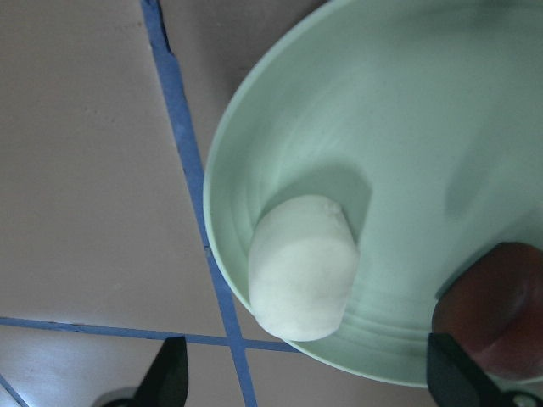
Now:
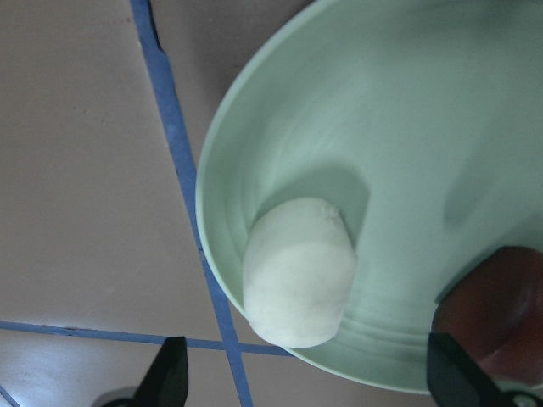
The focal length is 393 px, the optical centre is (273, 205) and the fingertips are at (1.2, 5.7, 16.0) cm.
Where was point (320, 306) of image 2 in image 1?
[323, 300]
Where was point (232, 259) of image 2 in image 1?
[238, 255]
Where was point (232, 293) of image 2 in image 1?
[238, 289]
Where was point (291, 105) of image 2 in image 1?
[295, 106]
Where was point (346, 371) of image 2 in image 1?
[348, 365]
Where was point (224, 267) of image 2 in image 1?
[230, 263]
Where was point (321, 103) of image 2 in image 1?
[324, 104]
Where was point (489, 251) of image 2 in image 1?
[487, 247]
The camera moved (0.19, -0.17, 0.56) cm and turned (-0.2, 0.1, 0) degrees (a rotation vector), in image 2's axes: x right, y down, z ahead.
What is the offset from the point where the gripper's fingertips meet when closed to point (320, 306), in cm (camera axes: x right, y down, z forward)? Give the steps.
Same point in image 1: (323, 300)
Lens distortion: small
With the camera's turn undone = (323, 300) rotated by (0.2, -0.1, 0) degrees = (322, 299)
Shift in y = 299 - 306 = -7 px, too small to triangulate
Depth ≈ 15.9 cm
Right of the camera = (x - centre x) × depth / focal length = (320 - 273) × 15.9 / 393 = 1.9 cm
Down from the camera = (y - centre y) × depth / focal length = (306 - 205) × 15.9 / 393 = 4.1 cm
From the fingertips = (right, down, depth) - fingertips = (1.9, 4.1, 15.9) - (1.2, 5.7, 16.0) = (0.7, -1.6, -0.1) cm
Between the fingers? maybe
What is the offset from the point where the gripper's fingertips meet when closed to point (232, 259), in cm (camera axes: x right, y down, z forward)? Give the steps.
Same point in image 1: (238, 255)
Lens distortion: small
With the camera's turn undone = (238, 255) rotated by (0.2, -0.1, 0) degrees = (237, 254)
Shift in x = 237 - 232 = 5 px, too small to triangulate
Depth ≈ 17.9 cm
Right of the camera = (x - centre x) × depth / focal length = (232 - 273) × 17.9 / 393 = -1.9 cm
Down from the camera = (y - centre y) × depth / focal length = (259 - 205) × 17.9 / 393 = 2.5 cm
From the fingertips = (right, down, depth) - fingertips = (-1.9, 2.5, 17.9) - (1.2, 5.7, 16.0) = (-3.1, -3.2, 1.9) cm
Between the fingers? no
